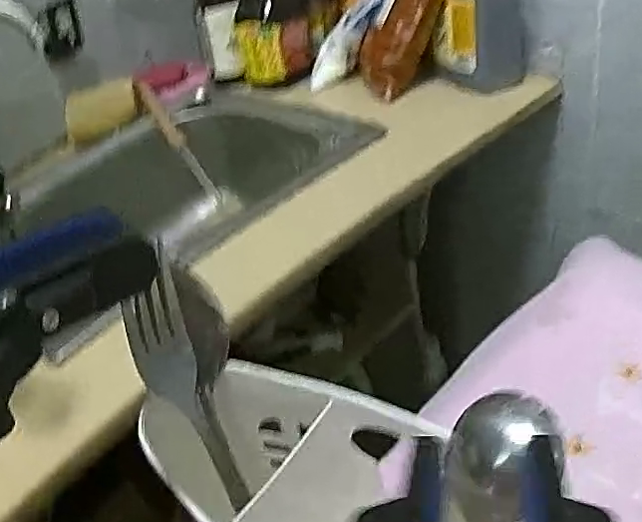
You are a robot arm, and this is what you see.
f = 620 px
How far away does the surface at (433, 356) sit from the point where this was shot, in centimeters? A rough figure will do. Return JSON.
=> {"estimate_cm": 113}
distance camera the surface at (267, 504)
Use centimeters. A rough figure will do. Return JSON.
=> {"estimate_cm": 22}
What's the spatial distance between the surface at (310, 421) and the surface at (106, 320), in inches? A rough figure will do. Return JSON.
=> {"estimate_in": 12}
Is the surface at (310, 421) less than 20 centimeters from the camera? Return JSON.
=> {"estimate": false}
